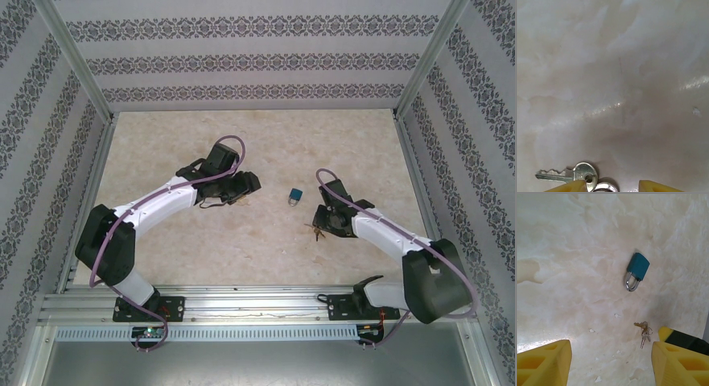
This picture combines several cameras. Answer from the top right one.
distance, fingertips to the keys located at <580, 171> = 0.037m
